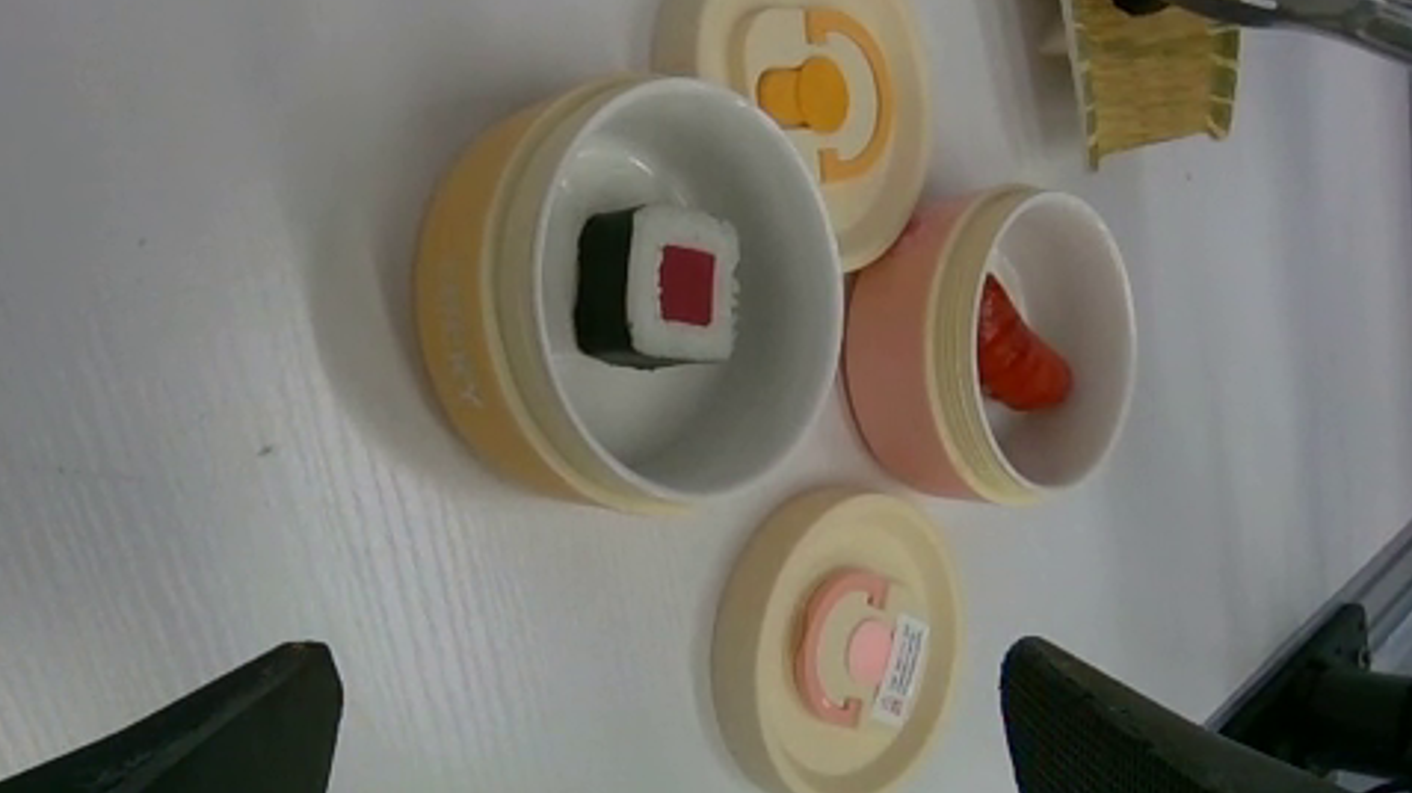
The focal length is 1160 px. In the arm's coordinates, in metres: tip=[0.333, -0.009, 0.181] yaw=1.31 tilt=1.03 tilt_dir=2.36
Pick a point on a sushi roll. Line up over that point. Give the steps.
Sushi roll: at (652, 261)
Spot straight below the gripper: (228, 587)
Gap right in the image: about 0.102 m
Gap up in the image: about 0.084 m
Image right, in the arm's axes = (cos(yaw), sin(yaw)) = (cos(1.31), sin(1.31)) = (0.258, 0.966)
Image up, in the arm's axes = (-sin(yaw), cos(yaw)) = (-0.966, 0.258)
Move = gap right * image right + gap up * image up = 0.102 * (0.258, 0.966) + 0.084 * (-0.966, 0.258) = (-0.055, 0.120) m
Target = tip + move = (0.333, -0.009) + (-0.055, 0.120) = (0.278, 0.111) m
Distance to move = sqrt((-0.055)^2 + 0.120^2) = 0.132 m
Lined up already (within 0.02 m)? 0.132 >= 0.02, so no
